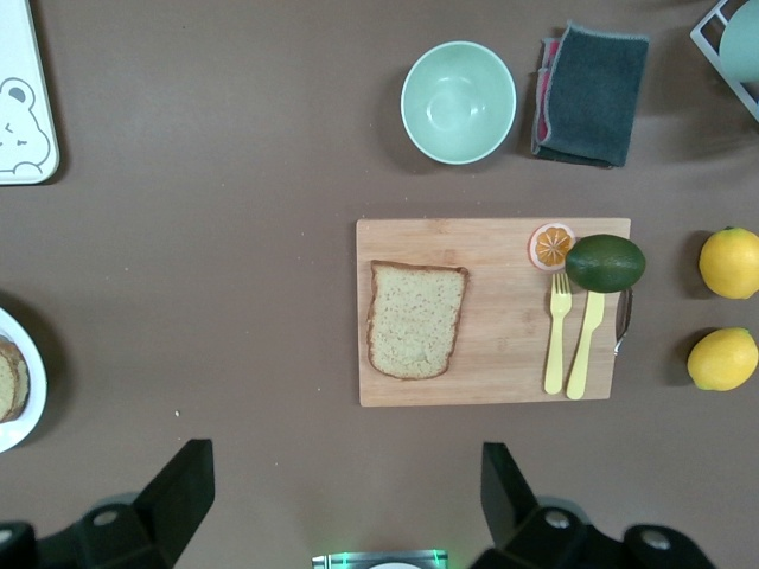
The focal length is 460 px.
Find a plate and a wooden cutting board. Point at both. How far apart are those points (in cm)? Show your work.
Plate: at (14, 432), depth ≈ 55.9 cm
Wooden cutting board: at (502, 344), depth ≈ 57.6 cm
Offset in the image plane ≈ 61.2 cm
Depth offset = 57.6 - 55.9 = 1.7 cm
Straight-line distance = √(offset in the image plane² + depth offset²) = √(61.2² + 1.7²) = 61.2 cm
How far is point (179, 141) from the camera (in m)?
0.517
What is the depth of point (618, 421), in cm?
62.2
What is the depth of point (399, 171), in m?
0.535
